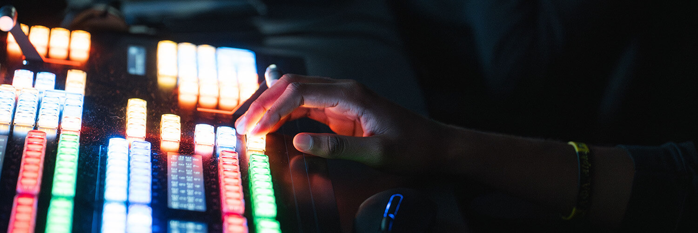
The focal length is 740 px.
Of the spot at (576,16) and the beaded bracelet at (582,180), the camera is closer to the beaded bracelet at (582,180).
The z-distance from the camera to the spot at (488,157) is 641 millimeters.
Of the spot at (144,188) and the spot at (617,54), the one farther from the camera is the spot at (617,54).
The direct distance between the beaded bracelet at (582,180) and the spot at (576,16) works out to 255 millimeters.
